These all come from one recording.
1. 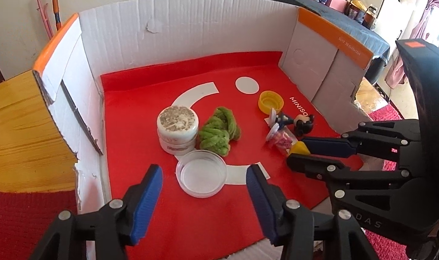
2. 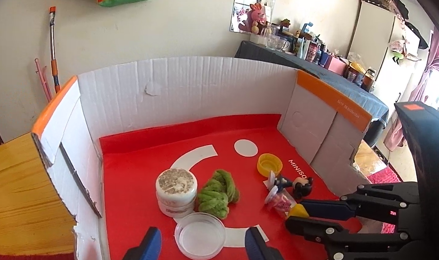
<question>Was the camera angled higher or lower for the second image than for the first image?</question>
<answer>higher</answer>
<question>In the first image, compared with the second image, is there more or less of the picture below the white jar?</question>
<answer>more</answer>
